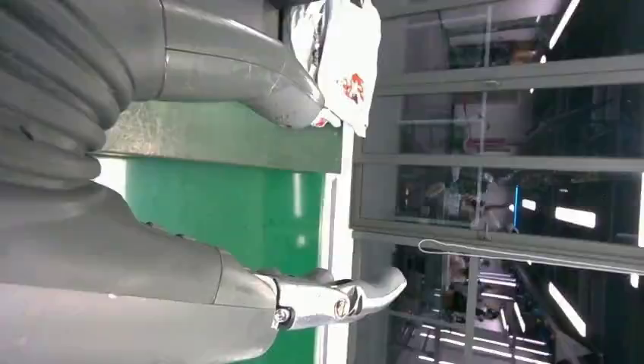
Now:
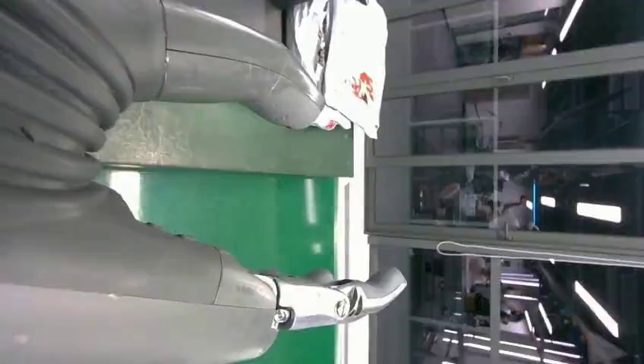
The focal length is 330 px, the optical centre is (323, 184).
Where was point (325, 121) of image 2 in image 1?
[316, 119]
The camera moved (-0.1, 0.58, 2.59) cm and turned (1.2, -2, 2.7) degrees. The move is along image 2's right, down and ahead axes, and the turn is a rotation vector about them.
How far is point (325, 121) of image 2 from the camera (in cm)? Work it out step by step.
Match in image 1: (316, 119)
Lens distortion: small
With the camera's turn undone = (316, 119) rotated by (-1.2, 2, -2.7) degrees = (325, 126)
Shift in y = 126 - 121 = 5 px, too small to triangulate
Depth by eye: about 64.3 cm
